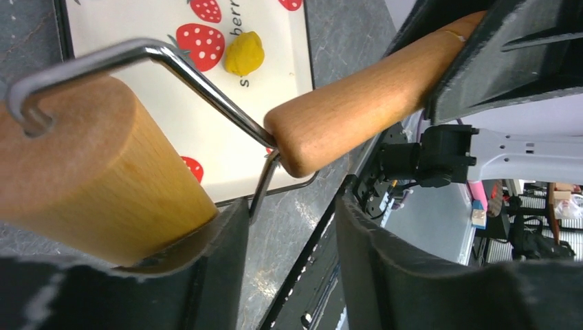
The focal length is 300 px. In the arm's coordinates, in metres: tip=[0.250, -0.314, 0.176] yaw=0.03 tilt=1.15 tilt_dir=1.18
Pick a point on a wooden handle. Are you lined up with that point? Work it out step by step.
Wooden handle: at (318, 125)
Spot straight below the gripper: (169, 200)
Error right in the picture ≈ -0.027 m (measured parallel to the ground, though from here the point appears right of the landing spot)
Error up in the picture ≈ 0.027 m
Picture right, in the arm's axes = (cos(yaw), sin(yaw)) = (cos(0.03), sin(0.03)) = (1.000, 0.030)
Picture up, in the arm's axes = (-sin(yaw), cos(yaw)) = (-0.030, 1.000)
Move = error right × picture right + error up × picture up = -0.027 × (1.000, 0.030) + 0.027 × (-0.030, 1.000) = (-0.028, 0.026) m
Target = tip + move = (0.250, -0.314) + (-0.028, 0.026) = (0.222, -0.288) m
Length of the move = √((-0.028)² + 0.026²) = 0.038 m
Lined up (within 0.02 m)? 0.038 ≥ 0.02, so no
